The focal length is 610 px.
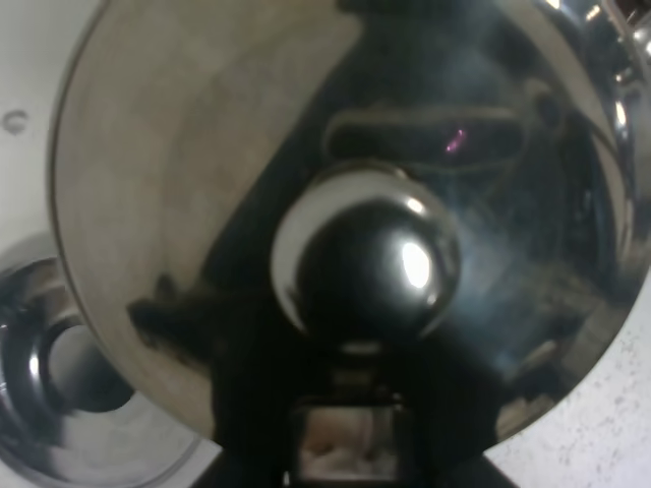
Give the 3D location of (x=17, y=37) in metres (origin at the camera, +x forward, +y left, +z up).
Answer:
(0.232, 0.117, 0.079)

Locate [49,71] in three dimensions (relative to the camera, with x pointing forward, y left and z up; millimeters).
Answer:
(233, 105, 66)

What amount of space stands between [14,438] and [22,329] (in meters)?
0.047

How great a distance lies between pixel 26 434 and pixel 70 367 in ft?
0.116

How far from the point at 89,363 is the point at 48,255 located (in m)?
0.046

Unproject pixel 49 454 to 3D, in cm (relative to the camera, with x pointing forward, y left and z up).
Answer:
(25.5, 11.5, -8.5)

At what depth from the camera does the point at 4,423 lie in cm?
25.4

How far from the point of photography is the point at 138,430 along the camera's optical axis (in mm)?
249

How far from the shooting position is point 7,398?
0.253 meters

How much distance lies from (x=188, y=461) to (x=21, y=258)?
10.4cm

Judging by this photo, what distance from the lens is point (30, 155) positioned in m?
0.239

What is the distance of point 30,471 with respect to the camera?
0.256 metres

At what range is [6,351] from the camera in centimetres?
25.0

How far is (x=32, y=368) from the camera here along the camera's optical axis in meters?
0.251

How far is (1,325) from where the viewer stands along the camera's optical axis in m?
0.249

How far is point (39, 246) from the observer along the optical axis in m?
0.244
